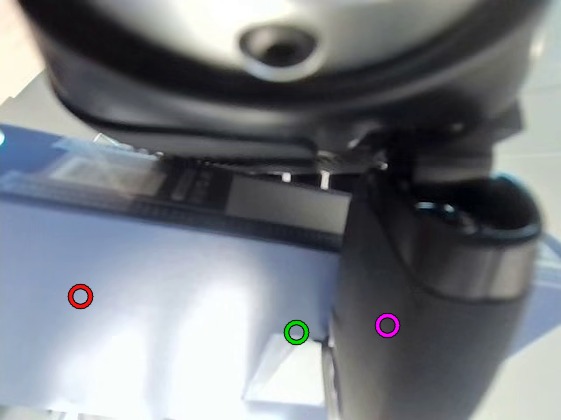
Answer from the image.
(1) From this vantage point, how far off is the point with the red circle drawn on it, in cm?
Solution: 8.2 cm.
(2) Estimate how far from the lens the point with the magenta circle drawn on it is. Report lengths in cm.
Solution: 5.5 cm.
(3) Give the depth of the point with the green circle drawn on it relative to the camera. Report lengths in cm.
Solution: 9.2 cm.
